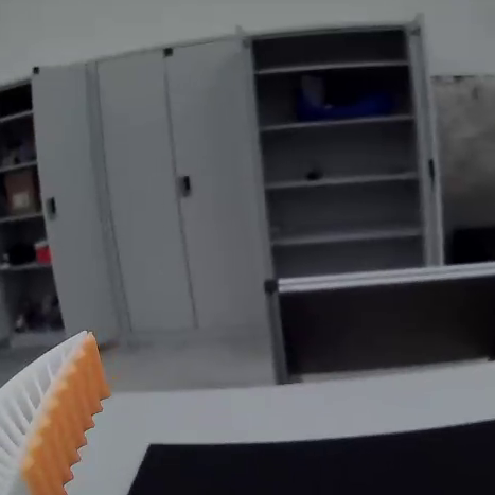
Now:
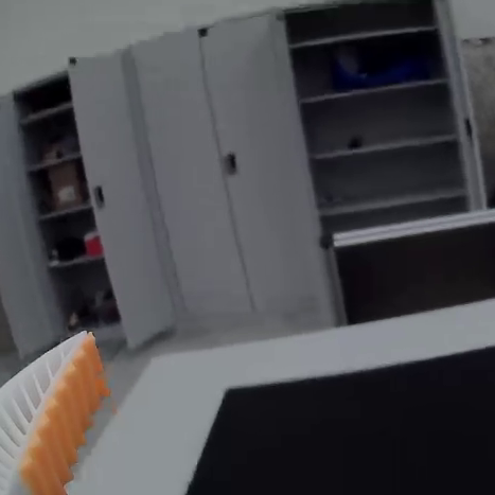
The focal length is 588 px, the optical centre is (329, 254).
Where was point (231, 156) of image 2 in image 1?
[186, 178]
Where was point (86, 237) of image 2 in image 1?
[36, 245]
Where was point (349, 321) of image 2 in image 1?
[289, 369]
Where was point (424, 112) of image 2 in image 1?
[387, 148]
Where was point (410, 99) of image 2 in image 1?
[374, 133]
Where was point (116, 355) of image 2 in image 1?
hidden
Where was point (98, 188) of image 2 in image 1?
[50, 199]
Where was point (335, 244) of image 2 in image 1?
[280, 289]
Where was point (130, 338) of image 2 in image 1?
hidden
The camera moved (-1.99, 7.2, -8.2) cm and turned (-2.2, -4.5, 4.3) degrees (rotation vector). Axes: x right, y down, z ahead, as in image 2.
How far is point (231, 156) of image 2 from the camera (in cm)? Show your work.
Match in image 1: (186, 178)
Lens distortion: too large to triangulate
Depth by eye ≈ 365.0 cm
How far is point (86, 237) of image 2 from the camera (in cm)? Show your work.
Match in image 1: (36, 245)
Lens distortion: too large to triangulate
Depth by eye ≈ 389.4 cm
